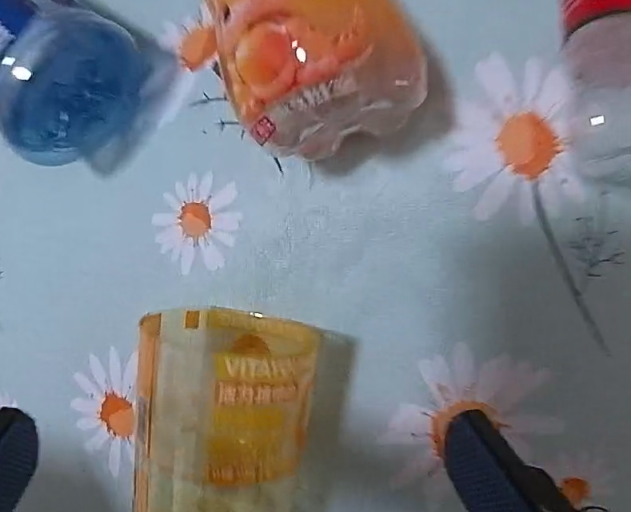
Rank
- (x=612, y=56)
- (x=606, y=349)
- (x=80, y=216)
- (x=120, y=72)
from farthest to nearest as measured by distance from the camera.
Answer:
(x=80, y=216)
(x=120, y=72)
(x=606, y=349)
(x=612, y=56)

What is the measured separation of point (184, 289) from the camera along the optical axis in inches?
7.70

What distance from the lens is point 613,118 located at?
0.120 meters

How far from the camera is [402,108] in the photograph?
0.136 m

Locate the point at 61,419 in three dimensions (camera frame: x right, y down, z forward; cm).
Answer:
(-12.9, 8.6, 22.0)

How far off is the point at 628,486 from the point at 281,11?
201 mm

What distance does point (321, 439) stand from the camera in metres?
0.181

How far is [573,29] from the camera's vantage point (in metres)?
0.118

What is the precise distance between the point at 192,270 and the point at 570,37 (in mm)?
162

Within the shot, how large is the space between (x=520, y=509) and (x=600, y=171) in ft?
0.397

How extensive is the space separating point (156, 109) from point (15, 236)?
0.108 m

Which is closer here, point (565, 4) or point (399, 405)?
point (565, 4)

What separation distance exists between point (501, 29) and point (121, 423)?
0.763 ft

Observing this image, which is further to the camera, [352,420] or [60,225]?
[60,225]

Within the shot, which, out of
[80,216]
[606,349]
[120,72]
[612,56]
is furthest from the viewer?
[80,216]

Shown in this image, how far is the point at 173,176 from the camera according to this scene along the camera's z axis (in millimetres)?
195

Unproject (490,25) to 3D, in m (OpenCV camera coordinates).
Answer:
(0.066, -0.083, 0.157)

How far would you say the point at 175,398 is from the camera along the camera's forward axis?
0.131 metres

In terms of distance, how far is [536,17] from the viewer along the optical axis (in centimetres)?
15.2

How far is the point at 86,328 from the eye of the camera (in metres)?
0.213

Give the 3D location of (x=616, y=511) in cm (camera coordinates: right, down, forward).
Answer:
(12.3, 9.6, 14.7)

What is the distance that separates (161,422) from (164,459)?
0.012 meters

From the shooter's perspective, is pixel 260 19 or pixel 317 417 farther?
pixel 317 417
